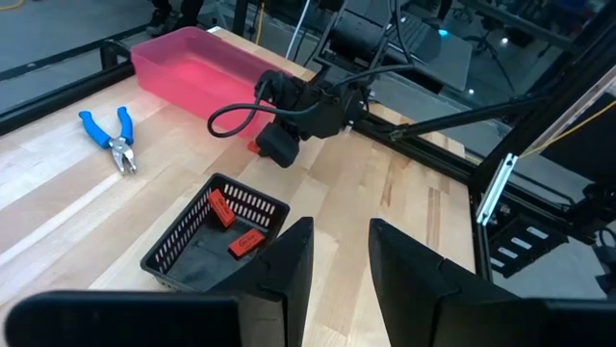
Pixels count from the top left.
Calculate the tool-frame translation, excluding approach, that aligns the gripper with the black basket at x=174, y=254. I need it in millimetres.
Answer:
172 millimetres to the left; 157 millimetres down.
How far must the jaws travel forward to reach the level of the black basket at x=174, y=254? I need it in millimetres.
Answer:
Approximately 216 millimetres.
